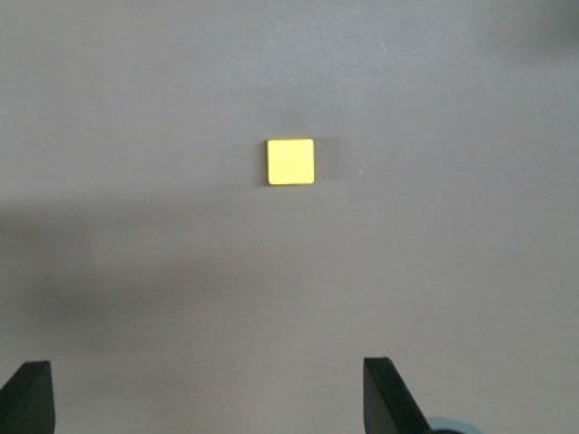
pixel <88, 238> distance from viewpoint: 634 mm
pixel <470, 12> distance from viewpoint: 617 mm
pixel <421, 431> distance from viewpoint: 120 mm
